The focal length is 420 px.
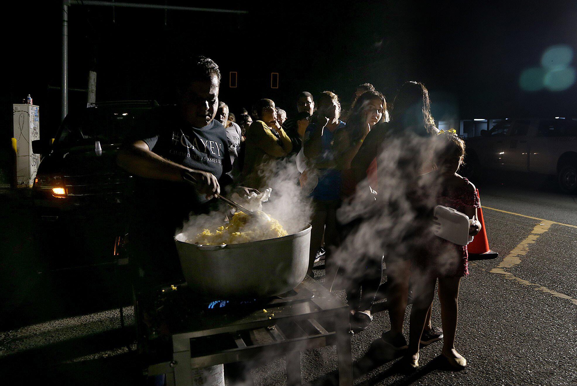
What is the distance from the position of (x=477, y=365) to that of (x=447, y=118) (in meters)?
27.4

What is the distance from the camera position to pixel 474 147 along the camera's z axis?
1507 cm

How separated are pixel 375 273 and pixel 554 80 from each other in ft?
86.2

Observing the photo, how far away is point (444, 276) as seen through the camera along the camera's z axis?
284 centimetres

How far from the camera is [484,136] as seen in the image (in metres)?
14.5

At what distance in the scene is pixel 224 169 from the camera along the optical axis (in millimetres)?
2391

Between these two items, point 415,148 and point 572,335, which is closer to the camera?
point 415,148

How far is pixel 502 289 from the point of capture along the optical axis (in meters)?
4.55

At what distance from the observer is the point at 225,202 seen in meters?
2.27

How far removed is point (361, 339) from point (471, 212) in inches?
55.9

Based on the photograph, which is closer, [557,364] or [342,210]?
[557,364]

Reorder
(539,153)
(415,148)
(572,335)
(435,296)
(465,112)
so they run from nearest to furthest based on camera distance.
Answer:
1. (415,148)
2. (572,335)
3. (435,296)
4. (539,153)
5. (465,112)

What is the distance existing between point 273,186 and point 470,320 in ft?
7.06

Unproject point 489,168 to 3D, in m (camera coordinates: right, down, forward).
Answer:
(6.95, -0.84, 14.60)

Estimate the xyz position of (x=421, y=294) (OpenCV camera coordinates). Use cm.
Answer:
(92, 70, 290)

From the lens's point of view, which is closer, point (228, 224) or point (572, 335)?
point (228, 224)

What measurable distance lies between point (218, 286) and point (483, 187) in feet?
41.4

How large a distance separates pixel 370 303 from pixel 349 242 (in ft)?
2.01

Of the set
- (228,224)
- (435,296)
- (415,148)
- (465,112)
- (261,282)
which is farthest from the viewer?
(465,112)

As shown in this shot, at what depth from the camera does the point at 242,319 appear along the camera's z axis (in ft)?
5.45

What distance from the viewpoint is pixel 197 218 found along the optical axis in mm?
2253

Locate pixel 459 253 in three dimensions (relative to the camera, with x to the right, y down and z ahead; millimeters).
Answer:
(1143, 403, 2824)

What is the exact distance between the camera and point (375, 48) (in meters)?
28.5
